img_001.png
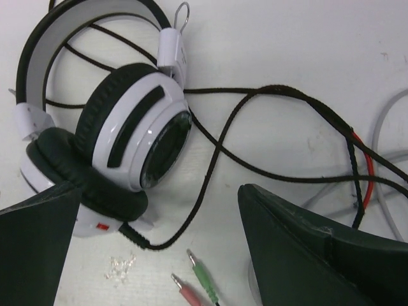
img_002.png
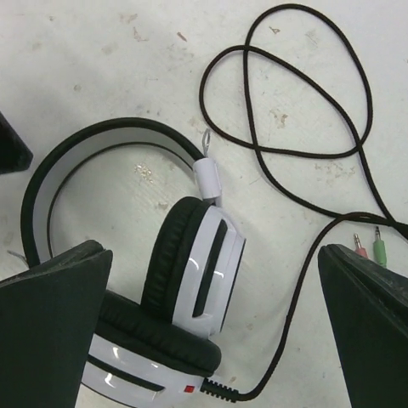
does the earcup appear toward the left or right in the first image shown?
Left
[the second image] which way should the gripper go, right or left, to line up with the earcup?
Left
